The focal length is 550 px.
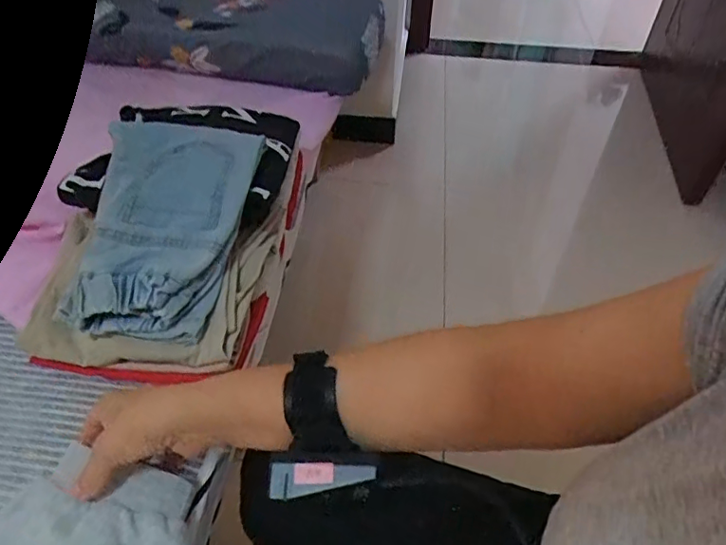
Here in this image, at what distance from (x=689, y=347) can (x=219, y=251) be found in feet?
1.268

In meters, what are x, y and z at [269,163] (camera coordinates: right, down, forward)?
(-0.103, -0.120, 0.604)

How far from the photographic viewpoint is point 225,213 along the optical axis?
52.2 centimetres

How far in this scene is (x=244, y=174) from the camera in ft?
1.765

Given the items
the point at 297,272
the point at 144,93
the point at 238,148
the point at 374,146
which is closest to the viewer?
the point at 238,148

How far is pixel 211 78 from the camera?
0.924 m

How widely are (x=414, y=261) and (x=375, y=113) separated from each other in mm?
444

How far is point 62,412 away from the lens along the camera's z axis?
19.30 inches

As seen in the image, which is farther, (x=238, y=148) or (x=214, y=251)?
(x=238, y=148)

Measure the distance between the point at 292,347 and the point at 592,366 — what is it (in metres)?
1.367

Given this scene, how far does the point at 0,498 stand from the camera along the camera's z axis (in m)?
0.438

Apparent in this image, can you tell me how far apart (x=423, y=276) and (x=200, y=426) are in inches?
44.88

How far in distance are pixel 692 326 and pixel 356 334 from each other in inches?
54.10

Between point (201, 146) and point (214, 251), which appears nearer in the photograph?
point (214, 251)

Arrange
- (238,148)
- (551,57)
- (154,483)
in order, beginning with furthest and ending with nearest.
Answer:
(551,57), (238,148), (154,483)

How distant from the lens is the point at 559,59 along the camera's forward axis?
214.2 cm

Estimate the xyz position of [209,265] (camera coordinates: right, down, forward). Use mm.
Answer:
(-140, -6, 500)

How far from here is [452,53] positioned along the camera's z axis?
2332 mm

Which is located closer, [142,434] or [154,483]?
[142,434]

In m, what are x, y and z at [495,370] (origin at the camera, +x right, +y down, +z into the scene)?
(0.077, 0.057, 0.317)

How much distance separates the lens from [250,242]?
55.0 cm

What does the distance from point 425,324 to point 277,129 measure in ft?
3.166

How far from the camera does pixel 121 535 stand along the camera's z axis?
378 millimetres
